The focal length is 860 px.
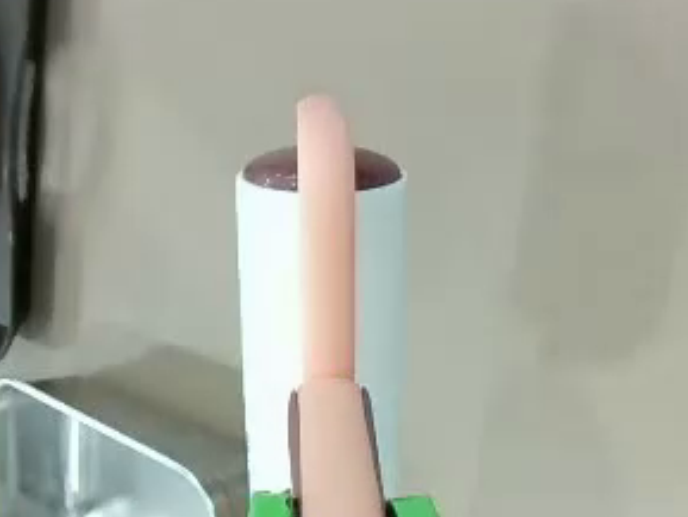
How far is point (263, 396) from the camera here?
229 millimetres

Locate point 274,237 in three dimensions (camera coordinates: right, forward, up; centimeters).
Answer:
(-1.7, 21.6, 0.5)

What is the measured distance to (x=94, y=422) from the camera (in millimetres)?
400

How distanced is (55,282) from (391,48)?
260mm

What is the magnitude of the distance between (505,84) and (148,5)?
0.210m

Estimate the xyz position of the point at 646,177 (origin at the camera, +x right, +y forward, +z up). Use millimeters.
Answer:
(110, 303, 31)

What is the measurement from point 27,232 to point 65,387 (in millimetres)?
99

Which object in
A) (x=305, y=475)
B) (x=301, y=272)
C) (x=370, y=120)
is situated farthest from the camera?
(x=370, y=120)

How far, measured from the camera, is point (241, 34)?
1.329ft

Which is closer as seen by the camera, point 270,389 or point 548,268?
point 270,389

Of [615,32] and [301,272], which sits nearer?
[301,272]

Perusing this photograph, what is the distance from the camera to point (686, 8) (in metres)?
0.289

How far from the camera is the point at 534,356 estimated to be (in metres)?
0.332

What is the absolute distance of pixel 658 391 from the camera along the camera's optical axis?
304 mm

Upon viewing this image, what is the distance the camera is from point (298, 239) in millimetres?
201

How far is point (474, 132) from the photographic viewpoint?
0.341 metres

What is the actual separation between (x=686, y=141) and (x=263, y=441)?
0.599ft

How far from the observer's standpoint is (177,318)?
443mm

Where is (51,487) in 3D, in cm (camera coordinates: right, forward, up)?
(-18.1, 49.8, -13.8)

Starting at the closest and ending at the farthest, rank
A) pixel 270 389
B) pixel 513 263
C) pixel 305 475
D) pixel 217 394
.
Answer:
pixel 305 475 → pixel 270 389 → pixel 513 263 → pixel 217 394

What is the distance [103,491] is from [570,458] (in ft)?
0.964

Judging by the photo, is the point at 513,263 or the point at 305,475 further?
the point at 513,263

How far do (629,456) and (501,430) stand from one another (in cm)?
5.5
